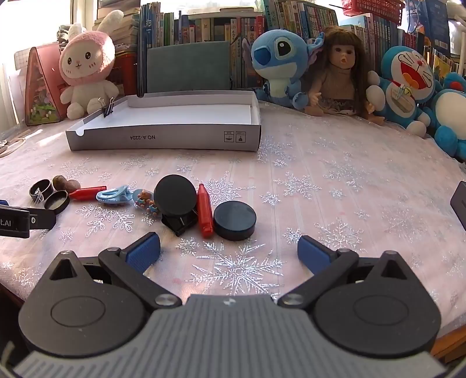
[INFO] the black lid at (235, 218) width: 0.03 metres
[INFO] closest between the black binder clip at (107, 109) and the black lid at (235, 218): the black lid
